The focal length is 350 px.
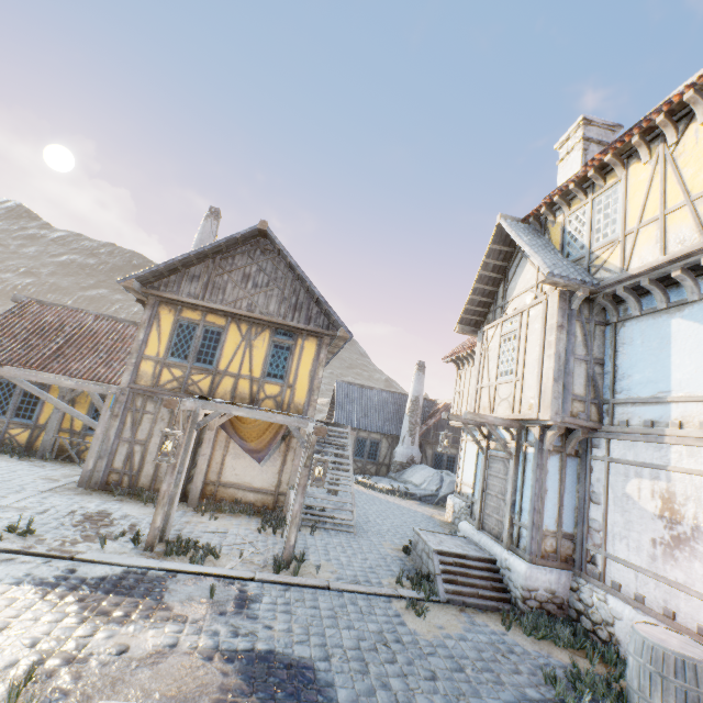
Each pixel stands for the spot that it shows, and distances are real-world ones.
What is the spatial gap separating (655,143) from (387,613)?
412 inches

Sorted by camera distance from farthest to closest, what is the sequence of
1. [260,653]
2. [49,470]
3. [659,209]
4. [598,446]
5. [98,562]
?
[49,470]
[598,446]
[659,209]
[98,562]
[260,653]

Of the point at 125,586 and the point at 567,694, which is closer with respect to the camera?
the point at 567,694

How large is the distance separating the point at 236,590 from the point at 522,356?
801 centimetres

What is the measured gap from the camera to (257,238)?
11.9 meters

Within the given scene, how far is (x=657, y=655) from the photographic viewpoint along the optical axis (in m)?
4.55

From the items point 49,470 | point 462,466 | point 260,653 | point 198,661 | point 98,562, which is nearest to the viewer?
point 198,661

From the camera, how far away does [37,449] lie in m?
12.5

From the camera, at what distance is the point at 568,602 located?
715 cm

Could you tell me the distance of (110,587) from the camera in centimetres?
548

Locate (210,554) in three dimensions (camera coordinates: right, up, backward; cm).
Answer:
(-291, -418, -726)

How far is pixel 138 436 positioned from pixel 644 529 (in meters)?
12.3

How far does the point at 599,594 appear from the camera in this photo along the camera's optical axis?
662 cm

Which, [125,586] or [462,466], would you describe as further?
[462,466]

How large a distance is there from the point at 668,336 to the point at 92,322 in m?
19.1

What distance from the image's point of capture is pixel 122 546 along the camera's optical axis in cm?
691

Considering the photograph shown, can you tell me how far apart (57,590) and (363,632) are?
460 centimetres

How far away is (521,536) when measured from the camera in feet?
26.0

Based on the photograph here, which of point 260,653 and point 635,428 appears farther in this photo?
point 635,428

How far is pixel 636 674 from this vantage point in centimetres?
469

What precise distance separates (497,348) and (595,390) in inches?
122

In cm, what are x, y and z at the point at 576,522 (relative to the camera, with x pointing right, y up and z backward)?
(488, -371, -763)

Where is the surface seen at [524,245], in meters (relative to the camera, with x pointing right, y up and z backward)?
(4.41, 2.70, -8.96)
